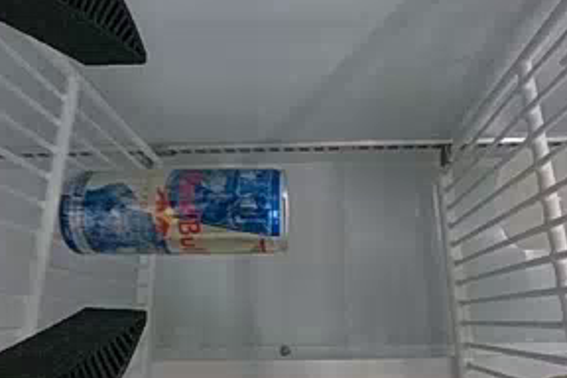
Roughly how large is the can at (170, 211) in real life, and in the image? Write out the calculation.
Physical size ≈ 13.2 cm
Endpoints: (60, 211), (286, 211)
Size in the image = 286 - 60 = 226 px
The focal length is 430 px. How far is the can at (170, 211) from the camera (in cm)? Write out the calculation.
Distance from the camera = focal length * physical size / size in the image = 430 * 13.2 / 226 = 25.1 cm
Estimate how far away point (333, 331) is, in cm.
39.2
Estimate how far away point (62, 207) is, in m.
0.248
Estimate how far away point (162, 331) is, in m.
0.393
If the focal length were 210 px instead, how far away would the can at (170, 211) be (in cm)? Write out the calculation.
Distance from the camera = focal length * physical size / size in the image = 210 * 13.2 / 226 = 12.3 cm
